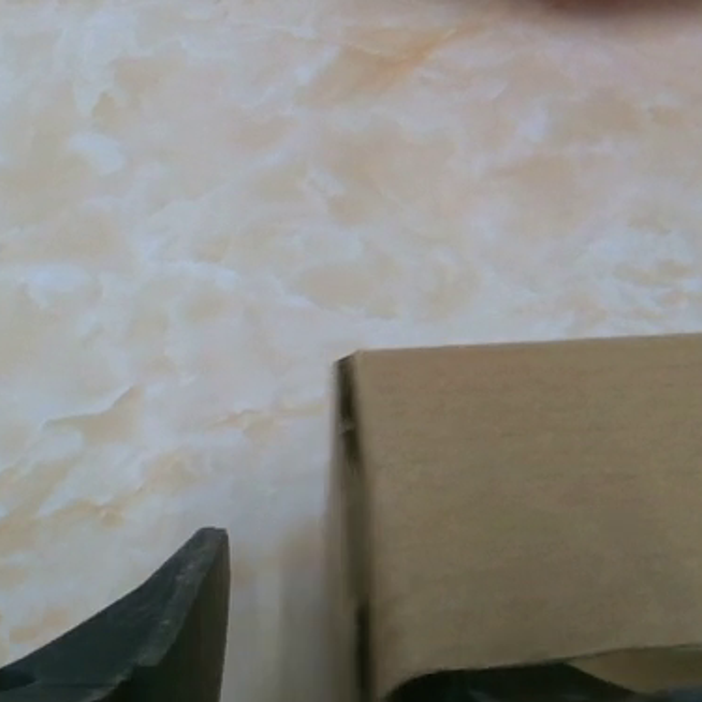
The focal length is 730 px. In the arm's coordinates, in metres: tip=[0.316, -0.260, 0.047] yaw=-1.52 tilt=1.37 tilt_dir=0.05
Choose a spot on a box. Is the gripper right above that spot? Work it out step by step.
Box: at (643, 510)
Going straight down, the gripper lands at: (294, 597)
Gap right in the picture: about 0.043 m
Gap up in the picture: about -0.018 m, ignoring height (the point only appears above the landing spot because of the viewpoint)
Picture right, in the arm's axes = (cos(yaw), sin(yaw)) = (cos(-1.52), sin(-1.52)) = (0.051, -0.999)
Picture up, in the arm's axes = (-sin(yaw), cos(yaw)) = (0.999, 0.051)
Move = gap right * picture right + gap up * picture up = 0.043 * (0.051, -0.999) + (-0.018) * (0.999, 0.051) = (-0.016, -0.044) m
Target = tip + move = (0.316, -0.260) + (-0.016, -0.044) = (0.300, -0.304) m
Length of the move = sqrt((-0.016)^2 + (-0.044)^2) = 0.047 m
Lined up (within 0.02 m)? 0.047 >= 0.02, so no
